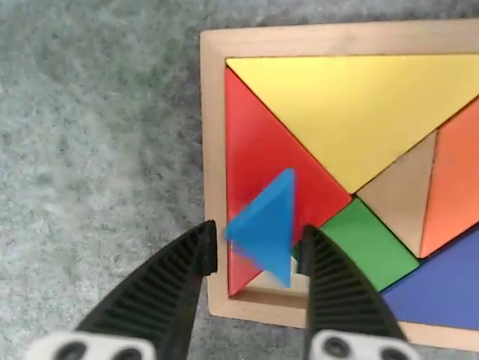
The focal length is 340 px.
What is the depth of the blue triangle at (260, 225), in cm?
14.6
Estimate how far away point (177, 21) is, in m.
0.139
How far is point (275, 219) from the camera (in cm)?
14.0
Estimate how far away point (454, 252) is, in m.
0.130
